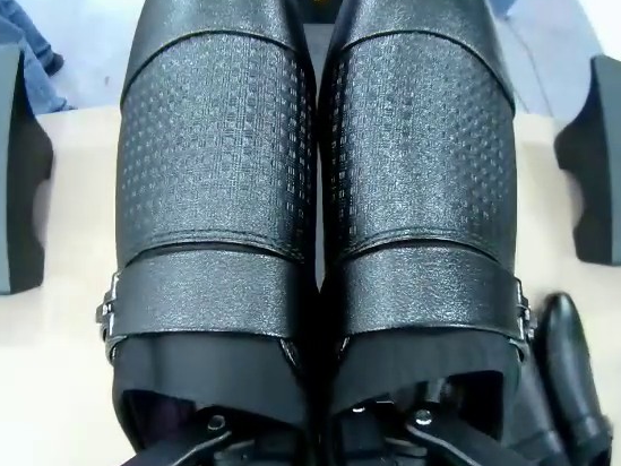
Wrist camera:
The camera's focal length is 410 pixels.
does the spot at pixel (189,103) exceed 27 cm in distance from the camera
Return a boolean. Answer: False
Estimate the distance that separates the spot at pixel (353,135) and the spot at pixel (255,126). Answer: 3.1 cm.
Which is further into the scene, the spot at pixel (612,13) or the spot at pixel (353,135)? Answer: The spot at pixel (612,13).
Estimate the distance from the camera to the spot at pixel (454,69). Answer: 12.1 cm.
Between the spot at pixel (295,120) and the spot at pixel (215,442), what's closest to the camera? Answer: The spot at pixel (215,442).
